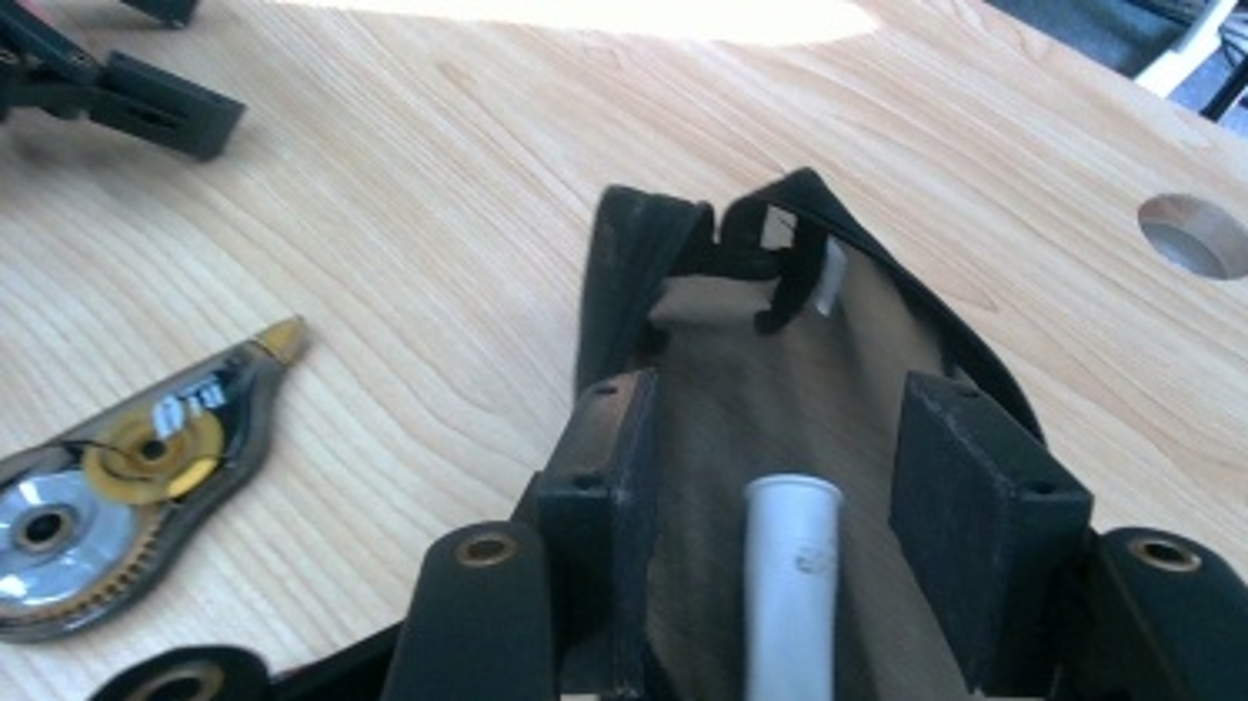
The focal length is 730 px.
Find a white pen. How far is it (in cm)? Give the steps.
Location: (792, 639)
Edge pixels: (745, 636), (832, 638)
Size in pixels = sqrt((832 - 745)^2 + (638 - 636)^2) = 87 px
Physical size ≈ 2.1 cm
Distance = focal length * physical size / size in pixels = 730 * 2.1 / 87 = 17.6 cm
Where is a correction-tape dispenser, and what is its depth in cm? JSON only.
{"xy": [118, 479], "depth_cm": 18.2}
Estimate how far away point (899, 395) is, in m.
0.236
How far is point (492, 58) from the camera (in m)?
0.311
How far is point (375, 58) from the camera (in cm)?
30.3
